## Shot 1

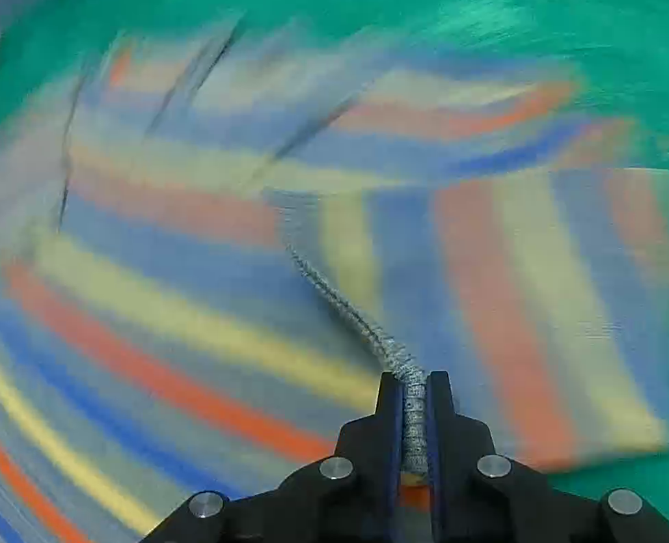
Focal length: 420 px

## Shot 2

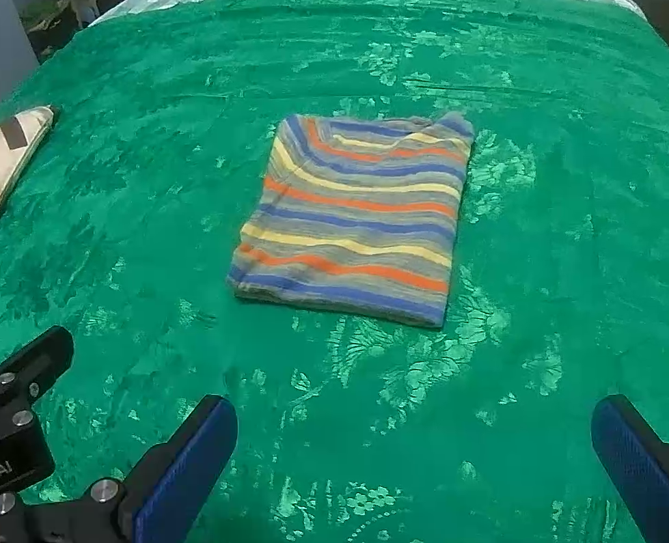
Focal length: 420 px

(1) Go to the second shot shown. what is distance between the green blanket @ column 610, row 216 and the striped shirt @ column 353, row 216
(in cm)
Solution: My estimate is 26.8 centimetres.
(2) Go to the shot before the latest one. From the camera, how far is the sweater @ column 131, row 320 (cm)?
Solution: About 18.6 centimetres.
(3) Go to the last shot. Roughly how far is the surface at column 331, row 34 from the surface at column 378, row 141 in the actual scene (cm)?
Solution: I'd say 37.2 centimetres.
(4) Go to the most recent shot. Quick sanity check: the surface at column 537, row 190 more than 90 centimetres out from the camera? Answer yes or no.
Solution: No
